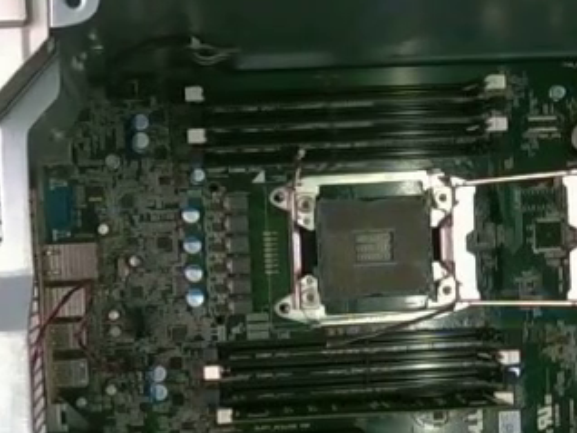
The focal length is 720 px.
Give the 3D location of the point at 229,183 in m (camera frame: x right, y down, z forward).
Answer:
(-0.030, -0.016, 0.360)

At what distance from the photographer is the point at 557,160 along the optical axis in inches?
15.33

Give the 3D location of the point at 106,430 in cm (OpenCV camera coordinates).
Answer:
(-9.1, 10.8, 34.3)

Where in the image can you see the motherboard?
(151, 292)

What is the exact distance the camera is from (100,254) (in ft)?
1.090

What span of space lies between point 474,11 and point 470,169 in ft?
0.333

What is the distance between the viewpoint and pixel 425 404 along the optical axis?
1.197 ft

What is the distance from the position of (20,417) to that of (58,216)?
15.5 centimetres

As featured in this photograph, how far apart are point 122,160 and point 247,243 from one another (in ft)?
0.246

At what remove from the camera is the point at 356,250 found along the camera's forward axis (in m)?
0.367

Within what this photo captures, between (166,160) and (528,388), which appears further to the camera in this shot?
(528,388)

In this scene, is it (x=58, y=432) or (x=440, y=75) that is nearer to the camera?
(x=58, y=432)

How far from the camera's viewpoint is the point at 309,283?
36.3 centimetres

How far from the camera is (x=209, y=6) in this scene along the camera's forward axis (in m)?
0.250

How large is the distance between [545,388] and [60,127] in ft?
0.904

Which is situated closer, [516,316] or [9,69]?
[9,69]

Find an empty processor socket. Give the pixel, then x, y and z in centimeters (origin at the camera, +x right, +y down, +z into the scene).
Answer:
(367, 247), at (3.9, 1.6, 36.8)

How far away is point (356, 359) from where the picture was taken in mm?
365

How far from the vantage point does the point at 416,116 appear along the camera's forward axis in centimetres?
37.6
